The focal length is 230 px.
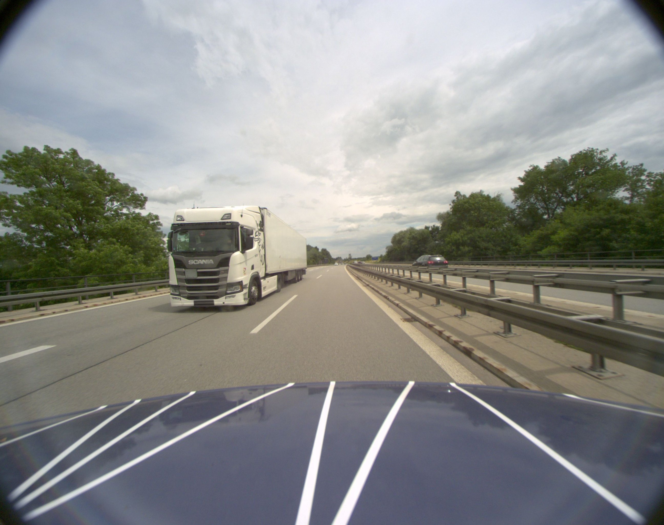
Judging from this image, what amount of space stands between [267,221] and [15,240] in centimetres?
2639

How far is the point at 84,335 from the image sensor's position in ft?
18.9

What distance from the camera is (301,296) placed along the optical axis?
11.6 meters

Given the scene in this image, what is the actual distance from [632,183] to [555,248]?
34055mm

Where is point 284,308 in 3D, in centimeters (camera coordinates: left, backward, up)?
(183, -869, -159)

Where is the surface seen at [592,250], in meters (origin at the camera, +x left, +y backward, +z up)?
(-26.49, -23.79, 1.51)

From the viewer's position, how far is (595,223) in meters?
23.0

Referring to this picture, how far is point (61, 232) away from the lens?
2039cm

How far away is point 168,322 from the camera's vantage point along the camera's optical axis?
22.7ft

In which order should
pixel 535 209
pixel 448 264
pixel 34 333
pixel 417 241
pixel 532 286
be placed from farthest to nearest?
pixel 417 241 > pixel 535 209 > pixel 448 264 > pixel 34 333 > pixel 532 286

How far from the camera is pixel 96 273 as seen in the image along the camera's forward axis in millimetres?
21082

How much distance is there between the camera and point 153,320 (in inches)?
281

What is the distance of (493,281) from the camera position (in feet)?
19.6

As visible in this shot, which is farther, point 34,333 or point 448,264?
point 448,264

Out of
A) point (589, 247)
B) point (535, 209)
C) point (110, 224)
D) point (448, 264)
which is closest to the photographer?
point (448, 264)

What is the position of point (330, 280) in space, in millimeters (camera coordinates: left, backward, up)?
(289, -21158, -1351)

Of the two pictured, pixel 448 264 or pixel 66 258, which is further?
pixel 66 258

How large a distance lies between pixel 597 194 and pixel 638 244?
126 feet

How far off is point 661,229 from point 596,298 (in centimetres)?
2638

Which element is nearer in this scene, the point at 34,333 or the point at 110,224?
the point at 34,333

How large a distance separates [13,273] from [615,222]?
57452 millimetres

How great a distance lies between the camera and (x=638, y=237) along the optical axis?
19654mm

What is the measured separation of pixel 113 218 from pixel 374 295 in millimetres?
31800
